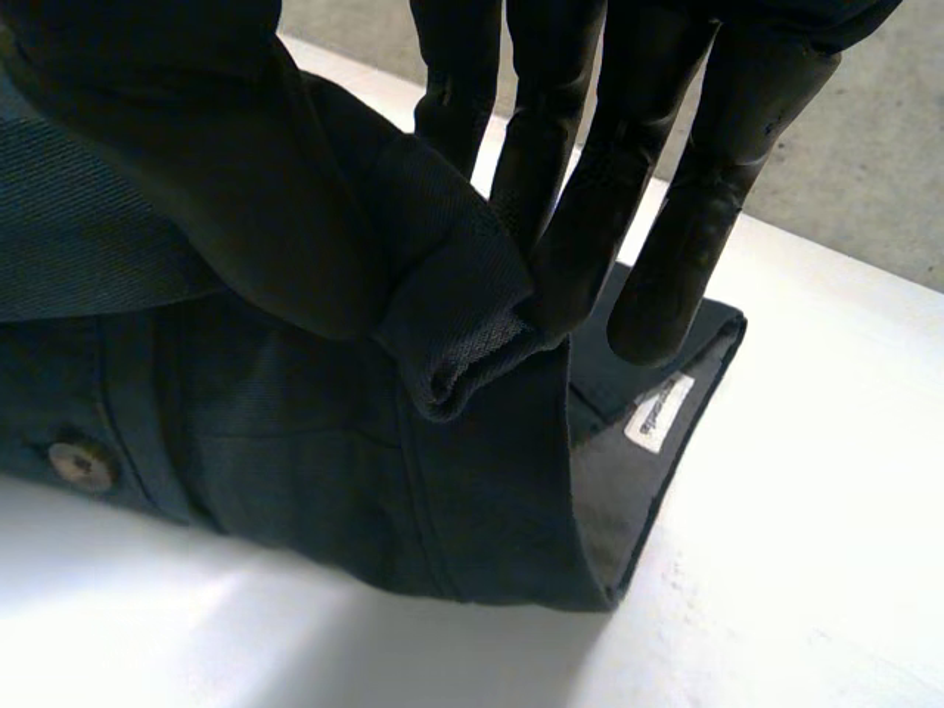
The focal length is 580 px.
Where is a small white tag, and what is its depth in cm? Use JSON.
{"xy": [651, 424], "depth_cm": 26.4}
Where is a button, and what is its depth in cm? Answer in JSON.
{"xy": [83, 463], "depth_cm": 15.7}
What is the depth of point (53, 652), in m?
0.135
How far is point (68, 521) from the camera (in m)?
0.161
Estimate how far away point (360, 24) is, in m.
0.801
